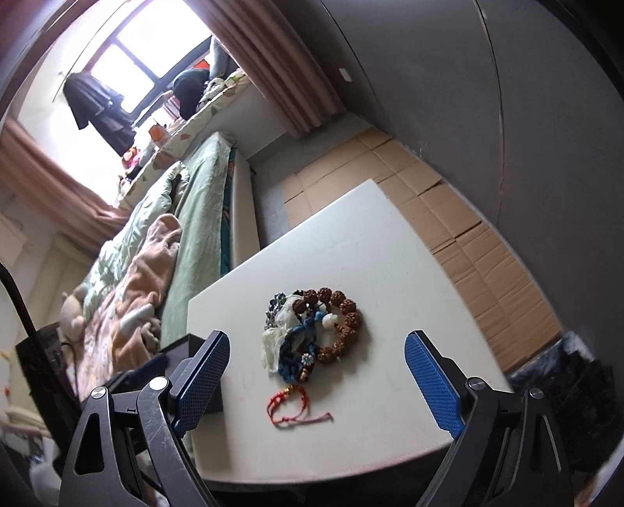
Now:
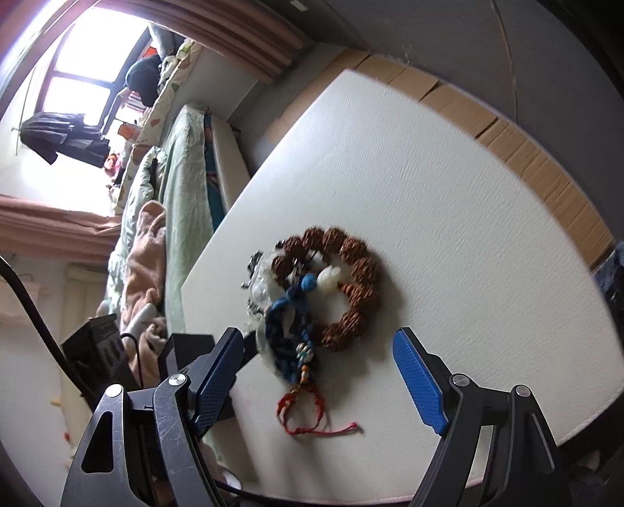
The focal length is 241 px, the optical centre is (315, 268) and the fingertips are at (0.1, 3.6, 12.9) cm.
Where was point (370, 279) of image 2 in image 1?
[355, 324]
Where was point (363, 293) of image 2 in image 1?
[349, 331]
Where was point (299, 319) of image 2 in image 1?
[308, 339]
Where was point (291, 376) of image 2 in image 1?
[290, 376]
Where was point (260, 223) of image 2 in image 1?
[281, 273]
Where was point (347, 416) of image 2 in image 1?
[323, 409]
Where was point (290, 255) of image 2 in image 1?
[306, 301]
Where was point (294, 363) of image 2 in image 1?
[294, 368]
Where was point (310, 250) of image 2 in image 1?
[319, 301]
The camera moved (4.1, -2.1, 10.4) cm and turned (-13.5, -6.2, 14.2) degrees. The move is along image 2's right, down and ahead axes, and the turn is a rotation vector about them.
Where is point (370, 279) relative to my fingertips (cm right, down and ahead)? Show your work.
Match in image 1: (355, 324)
Lens distortion: small
Without the rotation = (355, 324) rotated by (13.5, 6.2, -14.2) degrees = (387, 253)
Disparity in y = 253 - 279 = -26 px
Pixels from centre = 253 - 268 = -15 px
Depth = (focal length · move down - pixels from centre · move ahead) / disparity = (241 · (-2.1) - (-15) · 10.4) / (-26) = (-506.1 - (-156)) / (-26) = -350.1 / (-26) = 13.5 cm
Right of the camera = (x - centre x) · depth / focal length = (370 - 315) · 13.5 / 241 = 3.1 cm
Down from the camera = (y - centre y) · depth / focal length = (279 - 268) · 13.5 / 241 = 0.6 cm
From the fingertips = (right, down, depth) - fingertips = (3.1, 0.6, 13.5) - (0.1, 3.6, 12.9) = (3.0, -3.0, 0.6) cm
Between the fingers? no
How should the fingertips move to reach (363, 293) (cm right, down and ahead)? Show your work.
Match in image 1: (349, 331)
Lens distortion: small
Without the rotation = (349, 331) rotated by (13.5, 6.2, -14.2) degrees = (382, 261)
Disparity in y = 261 - 293 = -32 px
Pixels from centre = 261 - 268 = -7 px
Depth = (focal length · move down - pixels from centre · move ahead) / disparity = (241 · (-2.1) - (-7) · 10.4) / (-32) = (-506.1 - (-72.8)) / (-32) = -433.3 / (-32) = 13.5 cm
Right of the camera = (x - centre x) · depth / focal length = (363 - 315) · 13.5 / 241 = 2.7 cm
Down from the camera = (y - centre y) · depth / focal length = (293 - 268) · 13.5 / 241 = 1.4 cm
From the fingertips = (right, down, depth) - fingertips = (2.7, 1.4, 13.5) - (0.1, 3.6, 12.9) = (2.6, -2.2, 0.6) cm
Between the fingers? no
